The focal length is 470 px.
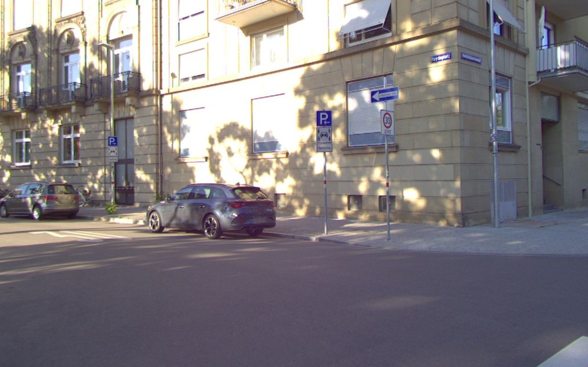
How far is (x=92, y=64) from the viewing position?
80.0ft

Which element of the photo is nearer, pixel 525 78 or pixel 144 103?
pixel 525 78

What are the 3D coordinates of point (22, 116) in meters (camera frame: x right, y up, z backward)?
(-16.07, 3.79, -26.59)

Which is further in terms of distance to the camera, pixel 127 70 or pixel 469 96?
pixel 127 70

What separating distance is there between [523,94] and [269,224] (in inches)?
391

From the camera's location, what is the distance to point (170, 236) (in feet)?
40.2

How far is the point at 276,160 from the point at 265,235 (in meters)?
5.74

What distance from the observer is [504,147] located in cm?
1527

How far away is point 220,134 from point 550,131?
519 inches

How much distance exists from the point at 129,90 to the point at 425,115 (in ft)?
47.0

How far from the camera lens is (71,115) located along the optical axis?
83.3ft

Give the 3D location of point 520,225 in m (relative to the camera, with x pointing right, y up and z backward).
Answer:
(6.07, -1.09, -13.42)

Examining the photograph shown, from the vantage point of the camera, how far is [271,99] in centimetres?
1825

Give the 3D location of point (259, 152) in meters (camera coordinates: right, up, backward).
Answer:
(-1.38, 1.16, -18.37)

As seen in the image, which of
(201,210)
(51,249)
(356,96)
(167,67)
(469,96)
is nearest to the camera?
(51,249)

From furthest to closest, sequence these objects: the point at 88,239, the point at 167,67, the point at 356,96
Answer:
the point at 167,67, the point at 356,96, the point at 88,239

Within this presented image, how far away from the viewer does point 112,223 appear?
17263mm

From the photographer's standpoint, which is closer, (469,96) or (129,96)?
(469,96)

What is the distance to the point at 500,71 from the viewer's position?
1541 centimetres

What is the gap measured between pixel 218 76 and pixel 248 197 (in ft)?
29.9

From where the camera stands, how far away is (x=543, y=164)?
776 inches

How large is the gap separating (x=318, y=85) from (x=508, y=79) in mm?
6088

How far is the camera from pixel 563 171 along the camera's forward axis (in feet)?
63.2
